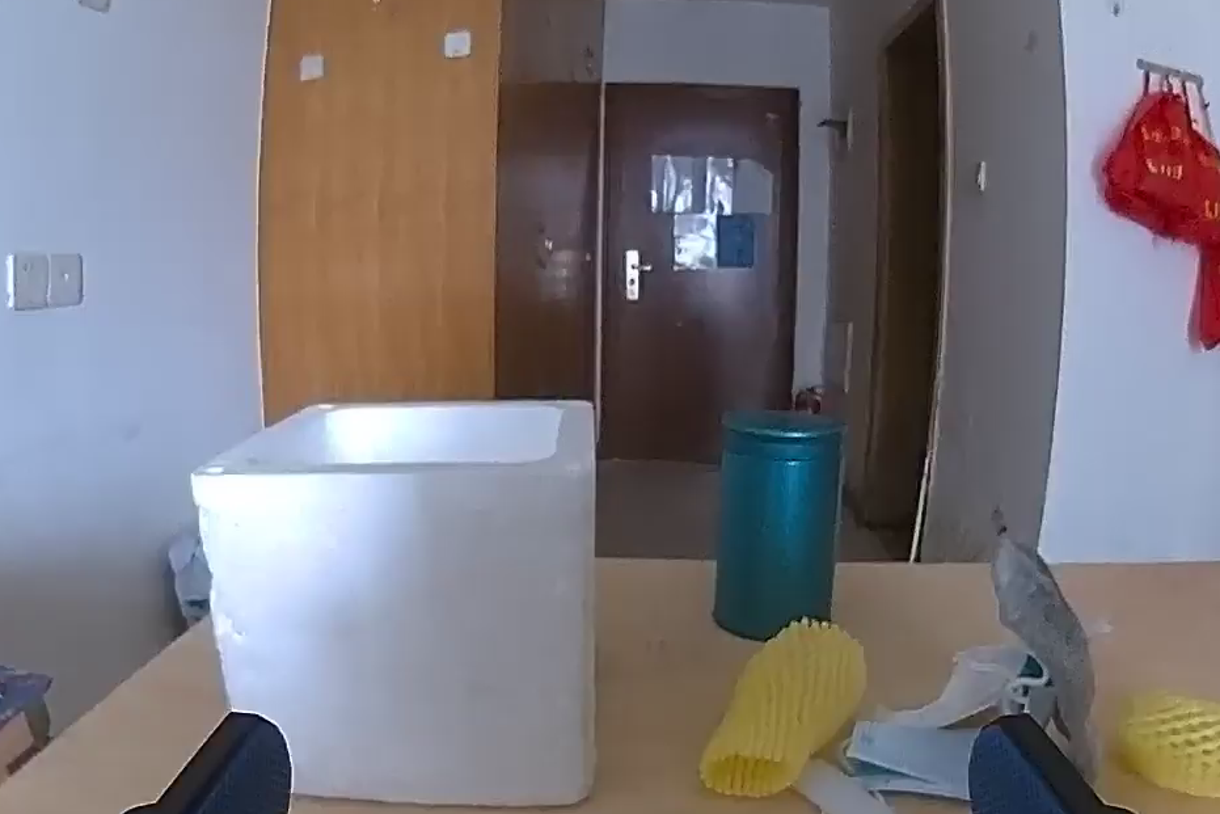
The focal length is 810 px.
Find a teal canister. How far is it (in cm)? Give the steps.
Position in the image: (779, 485)
Edges: (720, 522), (836, 529)
Size in pixels = sqrt((836 - 720)^2 + (529 - 522)^2) = 116 px
True size: about 7.9 cm
Depth = focal length * true size / size in pixels = 810 * 7.9 / 116 = 55.2 cm
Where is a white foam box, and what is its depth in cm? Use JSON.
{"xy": [400, 562], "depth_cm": 31.8}
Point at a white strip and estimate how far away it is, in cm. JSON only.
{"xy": [822, 787], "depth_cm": 35.3}
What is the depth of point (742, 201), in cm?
399.9
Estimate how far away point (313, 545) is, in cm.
30.6
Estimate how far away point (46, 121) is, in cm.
94.0
